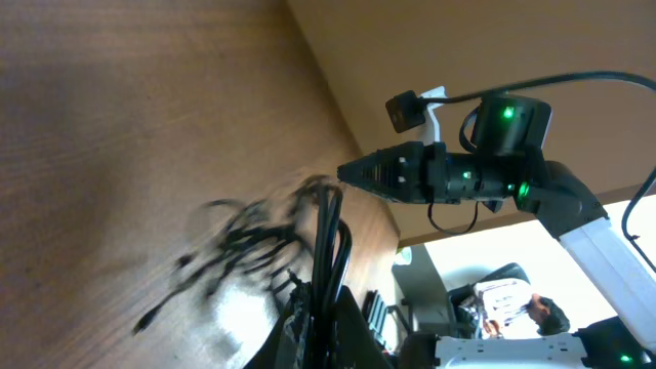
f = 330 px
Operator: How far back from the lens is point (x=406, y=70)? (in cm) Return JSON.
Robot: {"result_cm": 90.3}
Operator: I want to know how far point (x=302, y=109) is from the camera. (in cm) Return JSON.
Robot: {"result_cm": 77.9}
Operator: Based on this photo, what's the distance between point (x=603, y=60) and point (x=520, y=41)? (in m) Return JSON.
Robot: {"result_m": 0.179}
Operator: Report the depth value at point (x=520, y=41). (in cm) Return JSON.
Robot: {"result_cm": 78.5}
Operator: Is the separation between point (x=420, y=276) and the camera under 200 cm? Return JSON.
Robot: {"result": false}
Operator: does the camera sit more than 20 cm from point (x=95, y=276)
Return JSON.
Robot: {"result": true}
